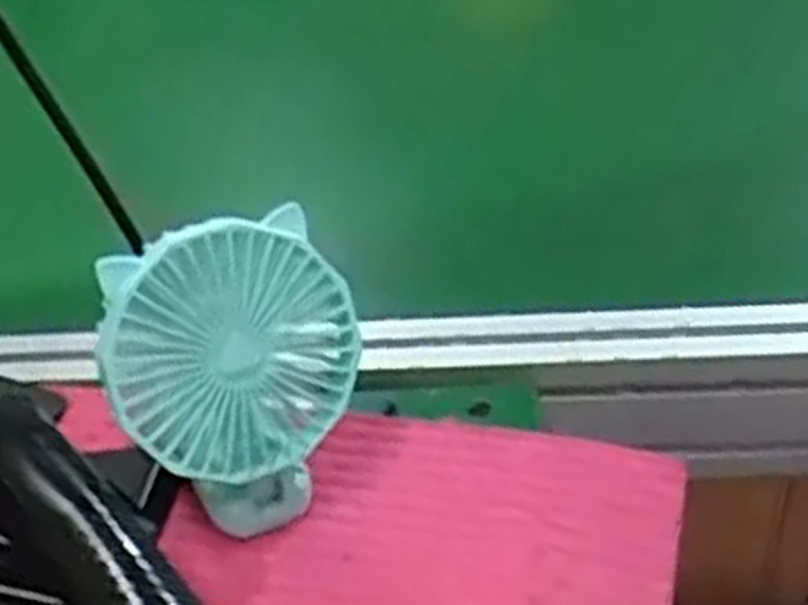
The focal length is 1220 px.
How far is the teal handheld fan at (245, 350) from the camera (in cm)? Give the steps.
Opposite edges: (235, 217), (235, 538)
Physical size ≈ 12.8 cm
Size in pixels = 538 − 217 = 321 px
Distance from the camera = focal length × physical size / size in pixels = 1220 × 12.8 / 321 = 48.6 cm
